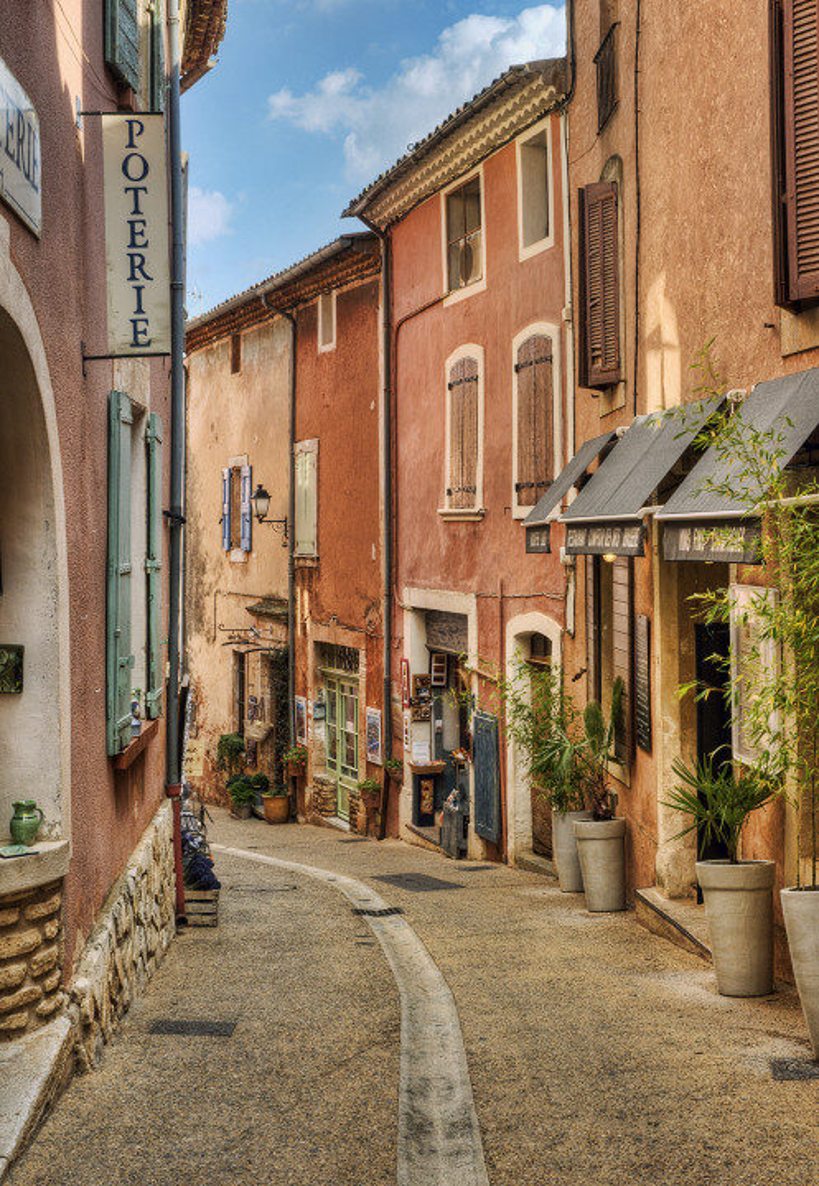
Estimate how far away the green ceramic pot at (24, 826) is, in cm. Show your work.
Opposite edges: (26, 800), (26, 846)
Actual size ≈ 18.5 cm
Size in the image = 846 − 800 = 46 px
Focal length ≈ 1360 px
Distance from the camera = focal length × actual size / size in the image = 1360 × 18.5 / 46 = 547.0 cm
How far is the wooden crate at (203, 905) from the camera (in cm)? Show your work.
Opposite edges: (201, 890), (201, 926)
Actual size ≈ 27.2 cm
Size in the image = 926 − 890 = 36 px
Distance from the camera = focal length × actual size / size in the image = 1360 × 27.2 / 36 = 1027.6 cm
